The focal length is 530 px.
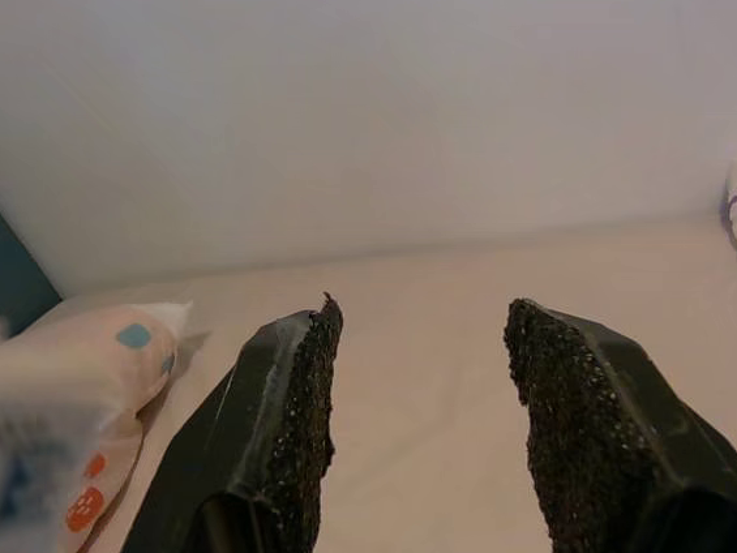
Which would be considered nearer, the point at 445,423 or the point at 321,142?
the point at 445,423

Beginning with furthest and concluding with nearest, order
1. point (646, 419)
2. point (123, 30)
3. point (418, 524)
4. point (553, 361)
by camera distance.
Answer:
point (123, 30) → point (418, 524) → point (553, 361) → point (646, 419)

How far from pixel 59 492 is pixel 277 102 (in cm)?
57.0

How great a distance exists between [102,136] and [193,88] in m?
0.198

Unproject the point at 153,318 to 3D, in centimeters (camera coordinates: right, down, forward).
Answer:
(-29.4, 5.8, 72.2)

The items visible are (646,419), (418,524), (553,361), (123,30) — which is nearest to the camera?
(646,419)

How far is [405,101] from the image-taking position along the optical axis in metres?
0.761

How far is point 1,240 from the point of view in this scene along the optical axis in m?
1.040

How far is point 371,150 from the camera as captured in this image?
0.796m

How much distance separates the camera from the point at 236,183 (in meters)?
0.868

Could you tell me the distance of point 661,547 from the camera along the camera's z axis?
0.198 ft

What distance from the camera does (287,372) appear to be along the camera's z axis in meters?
0.074

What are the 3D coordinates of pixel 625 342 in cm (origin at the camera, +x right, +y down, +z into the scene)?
(3.8, 1.0, 7.7)

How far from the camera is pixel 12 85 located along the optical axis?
0.856m

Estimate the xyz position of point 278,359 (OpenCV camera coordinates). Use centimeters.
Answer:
(-1.3, 1.2, 7.7)

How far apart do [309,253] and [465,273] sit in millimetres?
283

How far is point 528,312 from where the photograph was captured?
10.0 cm

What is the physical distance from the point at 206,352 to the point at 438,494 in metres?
0.424

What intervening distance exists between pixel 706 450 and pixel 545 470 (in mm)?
30

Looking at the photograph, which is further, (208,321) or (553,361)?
(208,321)

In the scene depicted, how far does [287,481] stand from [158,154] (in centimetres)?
89.8

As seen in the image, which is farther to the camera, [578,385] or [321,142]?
[321,142]

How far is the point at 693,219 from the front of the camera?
75.9 cm
